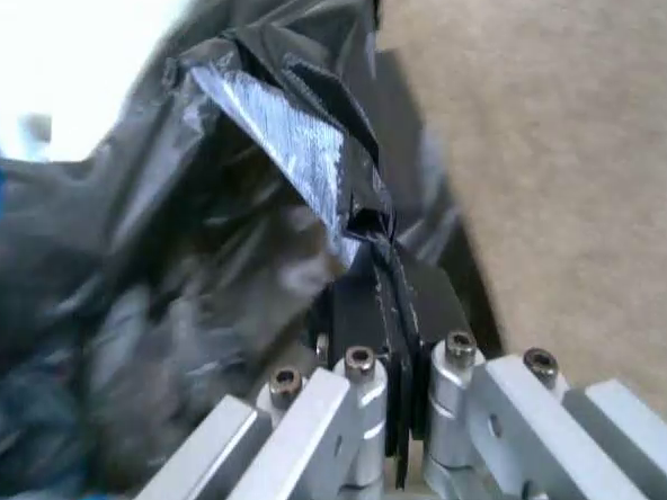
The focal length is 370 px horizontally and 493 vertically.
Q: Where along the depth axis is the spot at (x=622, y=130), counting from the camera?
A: 35.6cm.
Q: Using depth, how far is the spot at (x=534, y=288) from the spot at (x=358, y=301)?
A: 34.1cm.
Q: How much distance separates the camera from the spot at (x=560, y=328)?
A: 36.9cm.
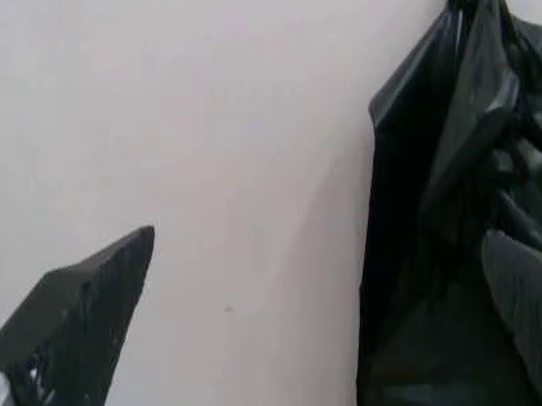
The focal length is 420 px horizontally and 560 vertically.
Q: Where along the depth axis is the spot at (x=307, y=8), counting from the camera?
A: 48.8cm.
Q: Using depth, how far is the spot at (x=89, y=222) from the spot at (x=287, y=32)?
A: 27.6cm.
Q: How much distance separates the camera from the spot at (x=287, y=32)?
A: 48.7cm.
